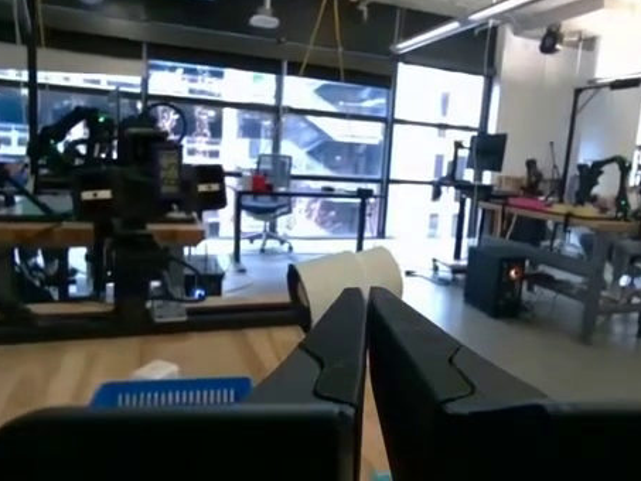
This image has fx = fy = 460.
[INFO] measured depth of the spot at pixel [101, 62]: 4.01 m
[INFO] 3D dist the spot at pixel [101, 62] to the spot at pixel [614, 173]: 4.27 m
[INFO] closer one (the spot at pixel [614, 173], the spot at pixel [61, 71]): The spot at pixel [614, 173]
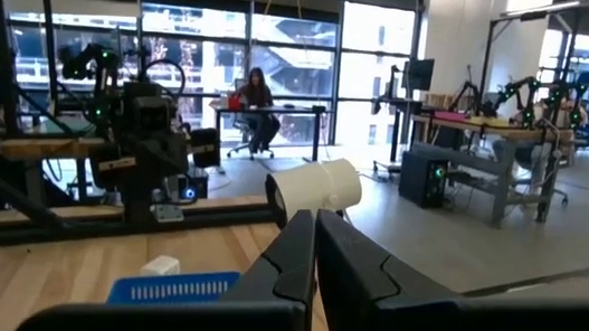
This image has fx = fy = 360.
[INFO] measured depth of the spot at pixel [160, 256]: 0.56 m
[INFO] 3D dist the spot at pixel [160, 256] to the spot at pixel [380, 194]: 3.34 m
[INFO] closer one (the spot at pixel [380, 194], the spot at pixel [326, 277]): The spot at pixel [326, 277]
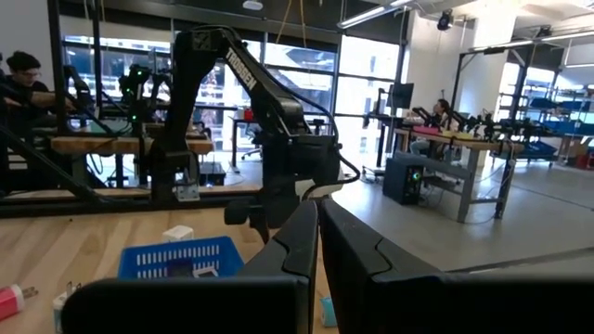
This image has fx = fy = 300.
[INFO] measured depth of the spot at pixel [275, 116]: 0.47 m
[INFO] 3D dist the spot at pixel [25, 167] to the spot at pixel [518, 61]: 5.14 m
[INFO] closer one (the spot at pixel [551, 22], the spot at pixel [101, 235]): The spot at pixel [101, 235]
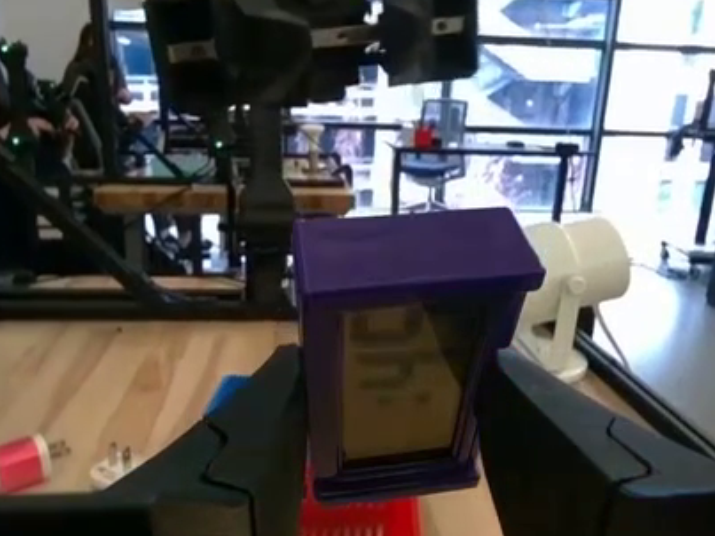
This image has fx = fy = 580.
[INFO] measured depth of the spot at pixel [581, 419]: 0.07 m
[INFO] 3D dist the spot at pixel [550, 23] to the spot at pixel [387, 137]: 1.50 m
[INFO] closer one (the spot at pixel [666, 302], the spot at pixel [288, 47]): The spot at pixel [288, 47]
